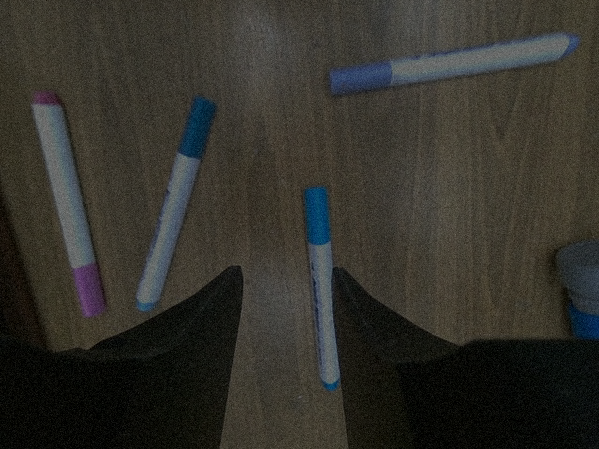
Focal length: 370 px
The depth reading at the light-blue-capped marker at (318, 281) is 20.6 cm.
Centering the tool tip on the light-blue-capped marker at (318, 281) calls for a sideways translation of 1.6 cm right.
